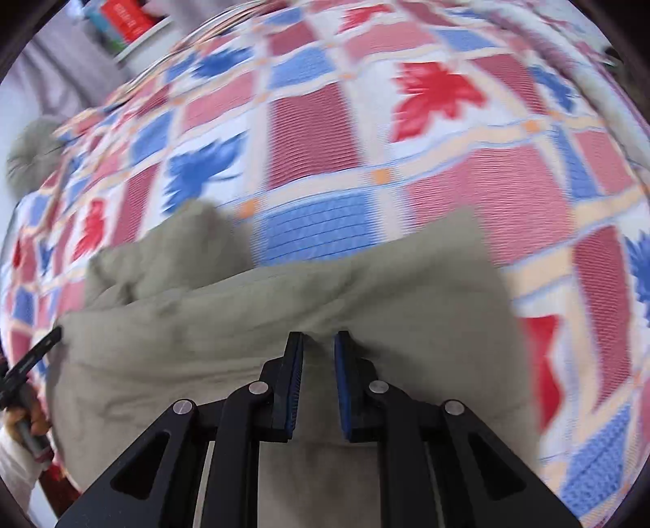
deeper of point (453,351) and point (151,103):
point (151,103)
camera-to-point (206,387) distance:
12.5 cm
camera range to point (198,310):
13.1 cm
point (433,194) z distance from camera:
17.4 cm
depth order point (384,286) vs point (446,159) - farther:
point (446,159)
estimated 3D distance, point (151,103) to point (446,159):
52.3 cm
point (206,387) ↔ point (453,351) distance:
13.6 cm
